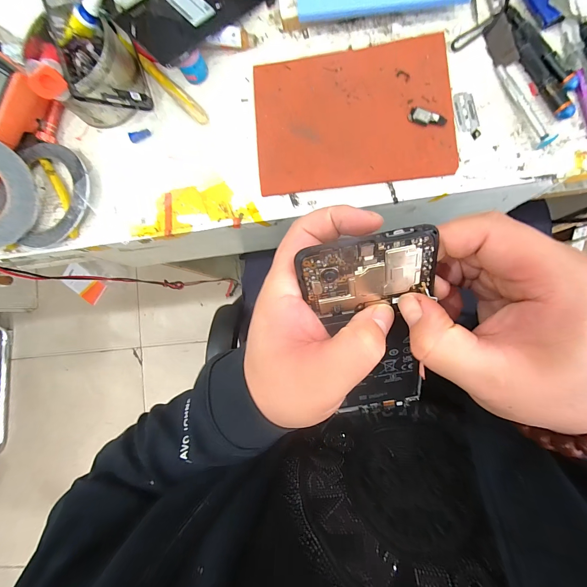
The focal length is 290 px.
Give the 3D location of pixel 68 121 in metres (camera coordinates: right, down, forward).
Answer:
(-0.276, -0.211, 0.365)

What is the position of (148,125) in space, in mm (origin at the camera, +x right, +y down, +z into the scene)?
(-168, -195, 343)

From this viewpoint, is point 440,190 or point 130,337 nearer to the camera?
point 440,190

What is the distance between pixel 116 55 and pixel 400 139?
304 millimetres

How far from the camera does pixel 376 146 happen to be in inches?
11.77

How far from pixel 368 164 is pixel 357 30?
0.510 feet

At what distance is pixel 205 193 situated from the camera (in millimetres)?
331

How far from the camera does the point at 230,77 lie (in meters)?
0.334

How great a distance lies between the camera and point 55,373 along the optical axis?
4.019 feet

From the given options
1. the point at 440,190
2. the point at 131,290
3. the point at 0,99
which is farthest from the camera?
the point at 131,290

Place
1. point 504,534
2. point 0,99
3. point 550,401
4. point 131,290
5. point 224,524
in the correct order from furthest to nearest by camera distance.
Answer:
point 131,290, point 0,99, point 224,524, point 504,534, point 550,401

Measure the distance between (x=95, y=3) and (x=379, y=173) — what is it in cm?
31.3

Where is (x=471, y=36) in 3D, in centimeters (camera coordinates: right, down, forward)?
(18.4, -26.5, 29.6)

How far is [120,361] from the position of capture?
120.7 centimetres

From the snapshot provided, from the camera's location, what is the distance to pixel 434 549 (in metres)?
0.171

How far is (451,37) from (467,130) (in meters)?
0.103

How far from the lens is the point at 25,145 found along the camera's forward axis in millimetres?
356

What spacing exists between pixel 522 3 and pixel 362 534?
49.6 centimetres

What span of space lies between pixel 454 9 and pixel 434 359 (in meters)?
0.384

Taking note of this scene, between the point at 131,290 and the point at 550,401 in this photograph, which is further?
the point at 131,290

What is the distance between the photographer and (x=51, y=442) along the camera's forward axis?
1.343 meters

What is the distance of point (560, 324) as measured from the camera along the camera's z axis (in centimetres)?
11.8

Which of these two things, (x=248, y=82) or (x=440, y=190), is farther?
(x=248, y=82)
